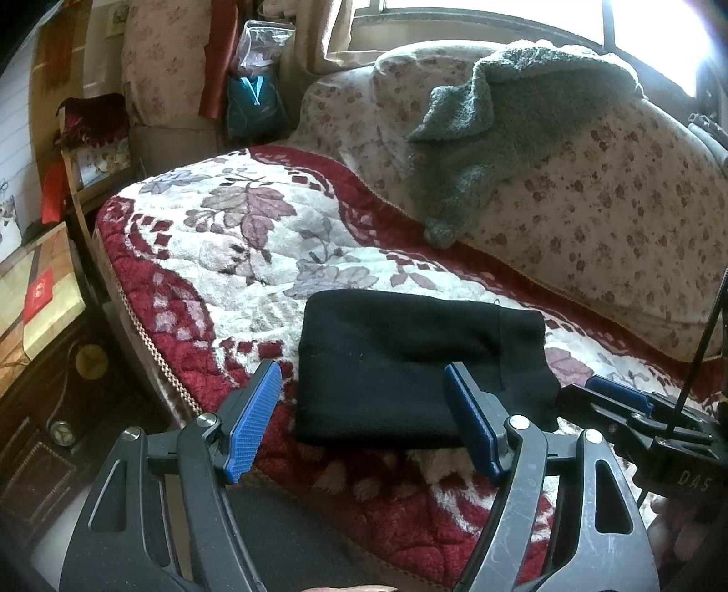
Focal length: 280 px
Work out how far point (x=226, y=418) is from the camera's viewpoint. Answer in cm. 7.6
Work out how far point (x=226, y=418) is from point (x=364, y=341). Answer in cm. 15.9
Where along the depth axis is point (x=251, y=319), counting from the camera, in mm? 332
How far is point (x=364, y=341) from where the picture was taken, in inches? 9.0
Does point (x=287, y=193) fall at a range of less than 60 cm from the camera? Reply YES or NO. YES
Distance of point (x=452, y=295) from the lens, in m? 0.385
